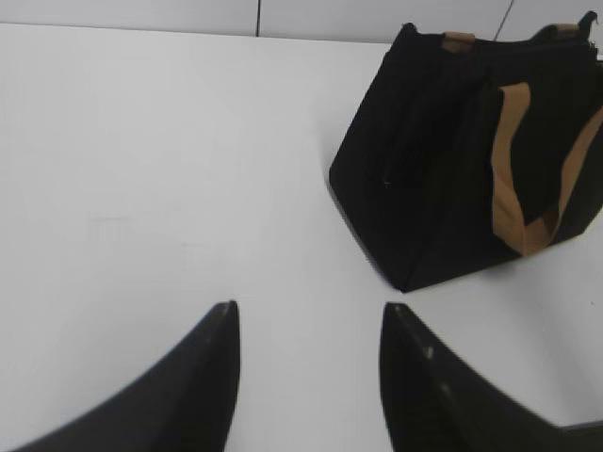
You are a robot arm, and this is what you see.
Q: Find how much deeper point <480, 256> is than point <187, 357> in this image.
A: About 27.4 centimetres
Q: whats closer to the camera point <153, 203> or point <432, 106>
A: Point <432, 106>
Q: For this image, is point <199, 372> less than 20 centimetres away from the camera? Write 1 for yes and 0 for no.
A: 1
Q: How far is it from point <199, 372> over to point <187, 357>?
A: About 0.6 centimetres
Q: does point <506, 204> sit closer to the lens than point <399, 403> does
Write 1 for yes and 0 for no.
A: 0
